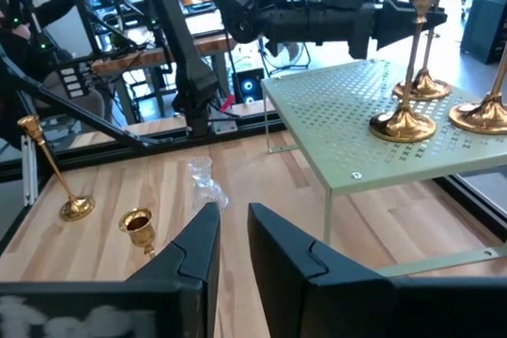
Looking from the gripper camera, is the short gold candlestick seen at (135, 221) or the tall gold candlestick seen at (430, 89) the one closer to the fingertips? The short gold candlestick.
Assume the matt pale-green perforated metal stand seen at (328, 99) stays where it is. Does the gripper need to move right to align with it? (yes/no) Yes.
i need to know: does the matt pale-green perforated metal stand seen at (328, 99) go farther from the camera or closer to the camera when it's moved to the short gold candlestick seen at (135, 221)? Closer.
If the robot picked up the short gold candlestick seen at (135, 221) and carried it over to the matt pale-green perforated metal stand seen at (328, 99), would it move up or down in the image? Up.
